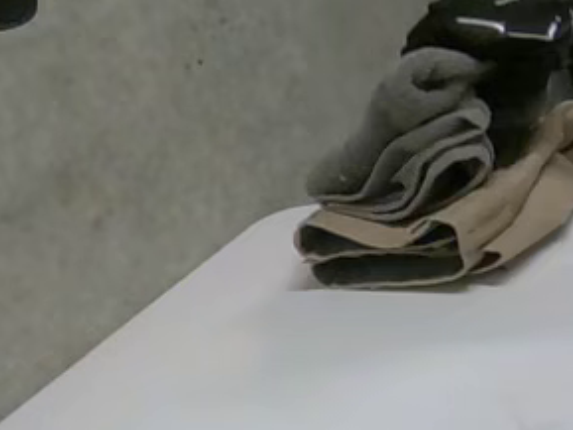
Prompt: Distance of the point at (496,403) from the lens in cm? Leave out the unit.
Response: 43.8

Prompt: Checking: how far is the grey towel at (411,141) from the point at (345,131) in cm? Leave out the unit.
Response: 56.8

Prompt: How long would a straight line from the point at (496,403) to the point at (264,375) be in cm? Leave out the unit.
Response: 19.5

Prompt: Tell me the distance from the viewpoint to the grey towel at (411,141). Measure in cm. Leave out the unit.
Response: 60.1

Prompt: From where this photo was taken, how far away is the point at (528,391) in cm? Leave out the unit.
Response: 43.6

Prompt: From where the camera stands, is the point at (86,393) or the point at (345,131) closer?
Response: point at (86,393)

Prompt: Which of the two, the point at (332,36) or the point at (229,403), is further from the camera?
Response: point at (332,36)

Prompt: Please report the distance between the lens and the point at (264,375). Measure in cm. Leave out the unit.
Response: 57.8

